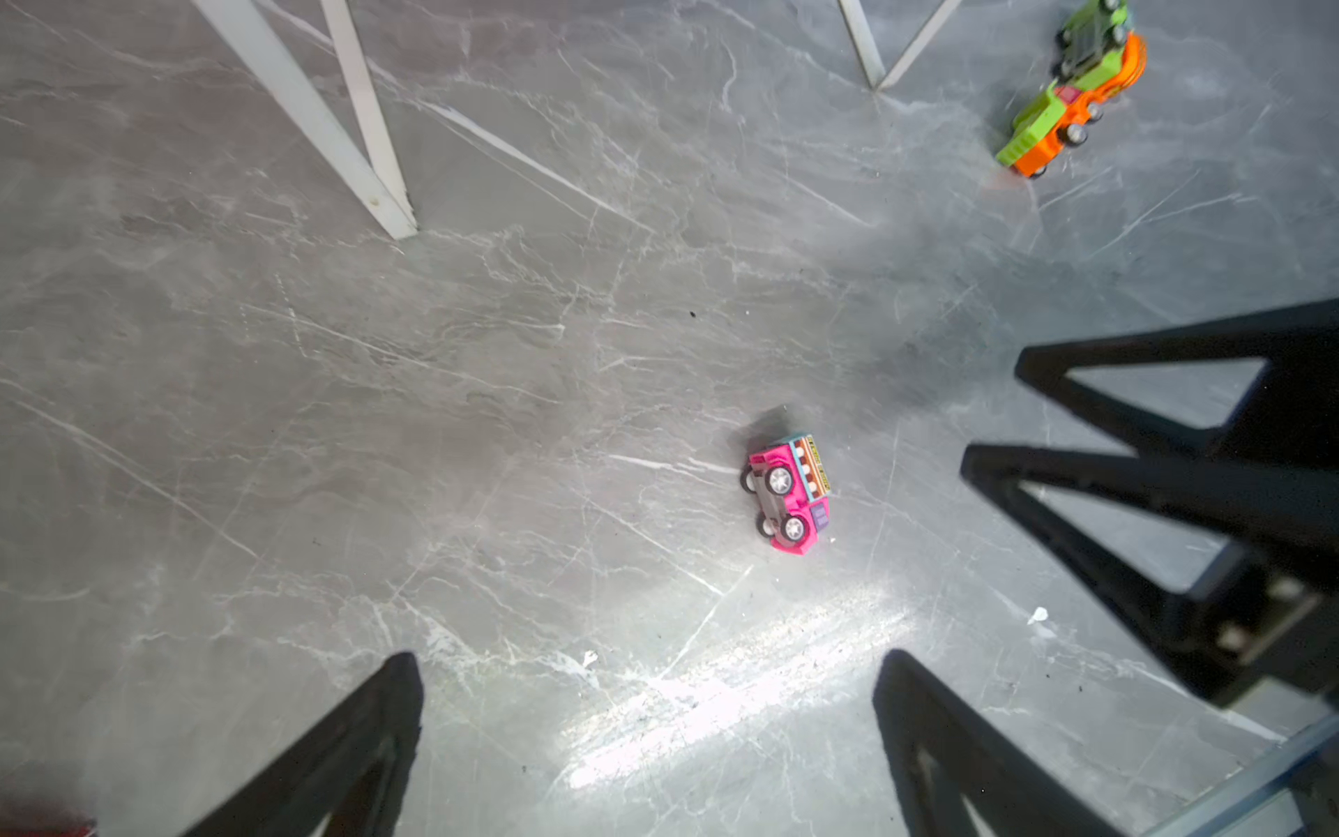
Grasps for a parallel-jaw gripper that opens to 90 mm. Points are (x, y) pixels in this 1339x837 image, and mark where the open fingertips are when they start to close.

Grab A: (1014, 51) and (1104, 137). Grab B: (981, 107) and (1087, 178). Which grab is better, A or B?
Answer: B

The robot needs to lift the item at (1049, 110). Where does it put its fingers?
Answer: [[1000, 111], [1071, 167]]

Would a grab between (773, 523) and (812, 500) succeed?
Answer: No

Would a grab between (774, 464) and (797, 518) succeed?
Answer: No

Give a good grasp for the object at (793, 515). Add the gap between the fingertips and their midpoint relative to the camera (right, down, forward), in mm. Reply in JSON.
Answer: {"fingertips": [[740, 519], [829, 470]], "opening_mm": 54, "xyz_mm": [68, 40, 240]}

